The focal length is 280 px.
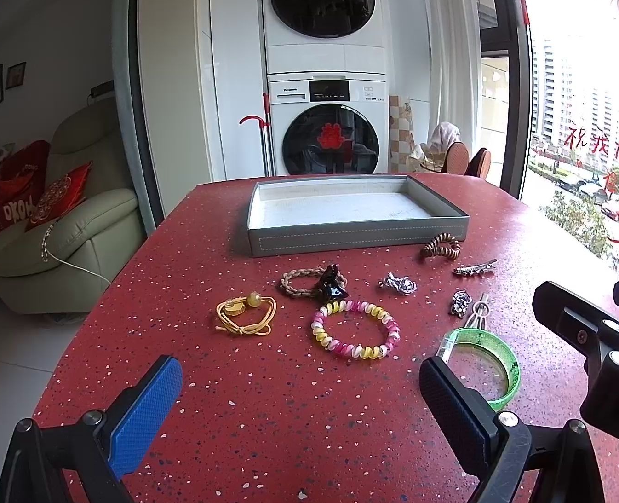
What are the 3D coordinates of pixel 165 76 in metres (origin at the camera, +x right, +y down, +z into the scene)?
(-0.575, -0.736, 0.897)

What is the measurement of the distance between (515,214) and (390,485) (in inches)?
21.56

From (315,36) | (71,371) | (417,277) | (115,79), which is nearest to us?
(71,371)

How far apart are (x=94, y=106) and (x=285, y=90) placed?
3.850 feet

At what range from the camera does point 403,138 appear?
4.775ft

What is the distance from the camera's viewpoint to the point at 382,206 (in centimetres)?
45.7

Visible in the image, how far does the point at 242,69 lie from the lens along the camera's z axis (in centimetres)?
118.4

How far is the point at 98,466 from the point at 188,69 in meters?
1.25

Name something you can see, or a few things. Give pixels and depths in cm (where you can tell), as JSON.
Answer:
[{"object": "black charm", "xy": [314, 279]}, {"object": "pink-yellow bead bracelet", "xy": [356, 334]}, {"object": "yellow cord tie", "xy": [245, 315]}, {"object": "grey tray", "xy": [356, 237], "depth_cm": 33.7}, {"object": "cream sofa", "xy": [65, 232], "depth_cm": 73.8}]

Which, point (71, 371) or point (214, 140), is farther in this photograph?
point (214, 140)

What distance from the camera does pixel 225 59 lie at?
114.6cm

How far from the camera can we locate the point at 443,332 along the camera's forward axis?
0.22 meters

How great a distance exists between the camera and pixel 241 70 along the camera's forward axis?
1.19 meters

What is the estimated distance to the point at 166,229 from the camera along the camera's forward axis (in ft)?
1.44

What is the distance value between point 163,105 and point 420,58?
1.37 m

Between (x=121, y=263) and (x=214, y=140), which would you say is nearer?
(x=121, y=263)

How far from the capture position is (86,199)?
113.1cm

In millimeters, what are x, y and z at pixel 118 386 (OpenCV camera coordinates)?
(-154, 106, 172)
